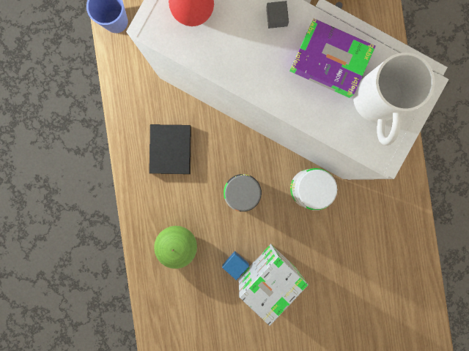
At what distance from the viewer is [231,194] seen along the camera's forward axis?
80.1 centimetres

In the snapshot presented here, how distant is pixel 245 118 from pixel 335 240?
303 mm

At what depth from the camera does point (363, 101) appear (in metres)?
0.634

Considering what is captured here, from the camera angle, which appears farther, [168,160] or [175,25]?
[168,160]

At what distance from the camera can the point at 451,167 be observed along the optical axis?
163.5 cm

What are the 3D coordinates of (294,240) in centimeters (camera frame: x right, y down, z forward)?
(11.7, 12.6, 94.6)

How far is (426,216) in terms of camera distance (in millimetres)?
947

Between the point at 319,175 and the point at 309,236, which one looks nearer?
the point at 319,175

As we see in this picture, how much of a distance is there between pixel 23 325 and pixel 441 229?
1.436 m

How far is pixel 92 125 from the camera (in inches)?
64.42

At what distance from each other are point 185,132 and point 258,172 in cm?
16.1

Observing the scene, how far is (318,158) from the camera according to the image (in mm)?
851

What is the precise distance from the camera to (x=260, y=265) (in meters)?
0.851

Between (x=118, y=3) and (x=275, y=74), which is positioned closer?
(x=275, y=74)

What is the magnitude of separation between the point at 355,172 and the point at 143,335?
51.2cm

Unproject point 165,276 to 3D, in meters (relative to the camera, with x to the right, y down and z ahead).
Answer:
(-0.134, 0.197, 0.945)

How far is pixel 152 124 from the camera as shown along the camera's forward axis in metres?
0.927

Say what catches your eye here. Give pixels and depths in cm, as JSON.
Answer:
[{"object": "jar", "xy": [242, 192], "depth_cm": 80.2}, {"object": "cup", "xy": [108, 14], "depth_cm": 94.8}]
